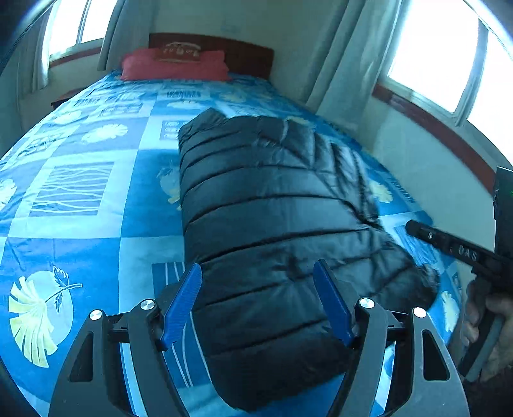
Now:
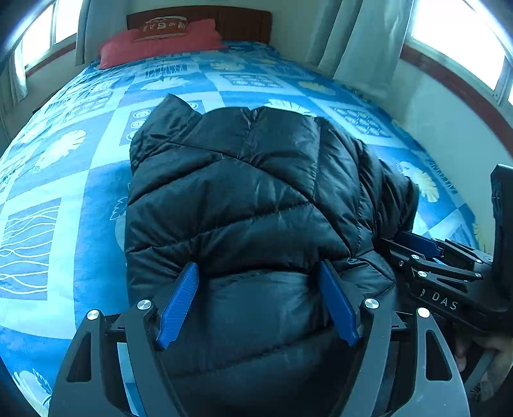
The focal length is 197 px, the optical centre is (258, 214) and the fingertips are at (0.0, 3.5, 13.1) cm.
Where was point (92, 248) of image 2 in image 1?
[142, 190]
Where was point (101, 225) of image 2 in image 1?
[149, 179]
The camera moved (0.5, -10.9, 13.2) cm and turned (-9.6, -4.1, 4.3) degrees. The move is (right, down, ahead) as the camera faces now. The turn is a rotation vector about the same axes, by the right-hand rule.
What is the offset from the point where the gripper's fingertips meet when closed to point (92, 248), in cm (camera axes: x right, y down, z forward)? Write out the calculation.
Match in image 1: (142, 190)
Lens distortion: too large to triangulate
Depth by eye: about 14.9 cm
Right of the camera: about -17.4 cm
Down from the camera: about 3.6 cm
Offset = (right, down, depth) - fingertips = (-17.4, 3.6, 14.9) - (0.0, 3.5, 13.1) = (-17.4, 0.1, 1.8) cm
Would closing now pinch that exact spot? no
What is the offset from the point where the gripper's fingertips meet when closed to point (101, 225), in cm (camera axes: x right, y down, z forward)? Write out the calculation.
Match in image 1: (149, 179)
Lens distortion: too large to triangulate
Depth by eye: about 16.5 cm
Right of the camera: about -17.3 cm
Down from the camera: about 1.3 cm
Offset = (right, down, depth) - fingertips = (-17.3, 1.3, 16.5) - (0.0, 3.5, 13.1) = (-17.3, -2.2, 3.4) cm
Would closing now pinch that exact spot? no
